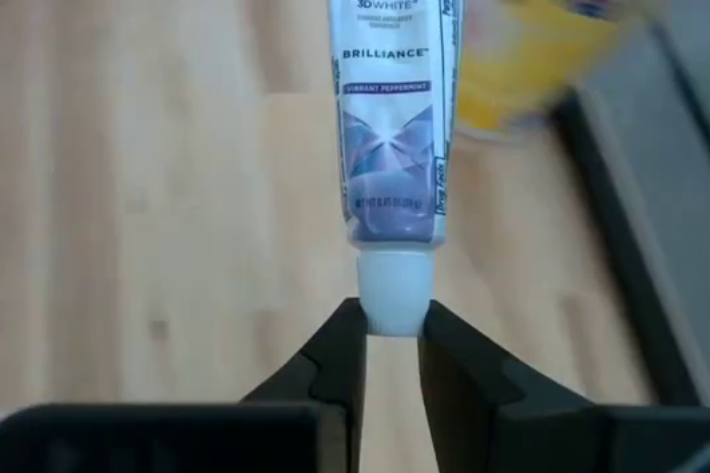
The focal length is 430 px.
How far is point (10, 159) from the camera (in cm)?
25.4
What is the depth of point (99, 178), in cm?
26.1
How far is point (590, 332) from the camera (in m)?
0.292
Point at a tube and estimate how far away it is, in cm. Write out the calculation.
Position in the image: (393, 35)
Edges: (340, 168), (447, 168)
Apparent span = 447 - 340 = 107 px
True span ~ 2.2 cm
Distance from the camera = focal length * true span / apparent span = 430 * 2.2 / 107 = 8.8 cm
